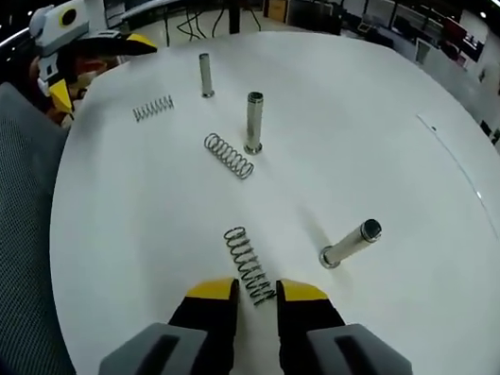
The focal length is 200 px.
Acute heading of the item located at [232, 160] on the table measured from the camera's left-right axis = 48°
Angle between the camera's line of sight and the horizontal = 57°
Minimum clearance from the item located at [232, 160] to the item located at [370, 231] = 0.085 m
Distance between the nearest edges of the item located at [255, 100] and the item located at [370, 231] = 0.102 m
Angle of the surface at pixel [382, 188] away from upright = 90°
